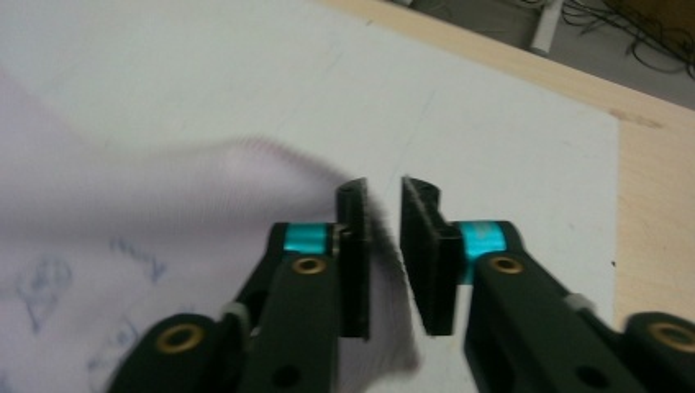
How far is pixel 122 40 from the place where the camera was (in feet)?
0.784

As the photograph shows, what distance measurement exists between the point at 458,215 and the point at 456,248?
4.53 inches

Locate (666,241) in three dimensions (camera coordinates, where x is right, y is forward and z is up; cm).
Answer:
(19.2, 21.3, -2.7)

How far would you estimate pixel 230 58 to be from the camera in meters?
0.240

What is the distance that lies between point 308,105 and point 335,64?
1.82 inches

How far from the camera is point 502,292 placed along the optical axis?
0.062 metres

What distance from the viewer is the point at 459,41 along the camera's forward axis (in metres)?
0.311

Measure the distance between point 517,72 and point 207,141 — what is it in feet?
0.819

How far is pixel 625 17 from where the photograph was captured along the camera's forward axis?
5.507 ft

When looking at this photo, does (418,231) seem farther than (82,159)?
No

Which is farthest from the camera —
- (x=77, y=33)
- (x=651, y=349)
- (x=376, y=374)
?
(x=77, y=33)

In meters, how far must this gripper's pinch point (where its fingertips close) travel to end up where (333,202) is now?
0.073

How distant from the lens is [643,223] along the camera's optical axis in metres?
0.218

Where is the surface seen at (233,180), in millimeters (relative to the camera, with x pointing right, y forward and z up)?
(-59, 185, 8)

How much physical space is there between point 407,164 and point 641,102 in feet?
0.772

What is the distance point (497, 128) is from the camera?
230 millimetres

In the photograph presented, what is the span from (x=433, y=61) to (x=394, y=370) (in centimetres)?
21.3

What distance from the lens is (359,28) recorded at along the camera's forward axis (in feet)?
0.906

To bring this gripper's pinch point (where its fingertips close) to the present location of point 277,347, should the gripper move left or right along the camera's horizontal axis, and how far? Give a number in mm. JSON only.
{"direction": "left", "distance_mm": 18}

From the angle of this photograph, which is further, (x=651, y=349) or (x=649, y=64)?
(x=649, y=64)

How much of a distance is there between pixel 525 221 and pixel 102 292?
204mm

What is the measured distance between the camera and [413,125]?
8.75 inches

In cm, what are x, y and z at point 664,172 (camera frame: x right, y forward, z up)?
(22.0, 24.5, 1.6)

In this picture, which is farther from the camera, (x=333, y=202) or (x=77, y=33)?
(x=77, y=33)

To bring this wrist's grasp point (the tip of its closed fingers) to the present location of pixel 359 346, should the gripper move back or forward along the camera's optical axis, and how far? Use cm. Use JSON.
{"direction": "forward", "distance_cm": 3.5}

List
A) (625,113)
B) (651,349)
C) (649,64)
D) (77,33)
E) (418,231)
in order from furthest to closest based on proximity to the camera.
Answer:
(649,64), (625,113), (77,33), (418,231), (651,349)

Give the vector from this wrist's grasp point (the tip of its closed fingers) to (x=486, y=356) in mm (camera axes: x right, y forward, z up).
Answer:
(18, -43, -25)
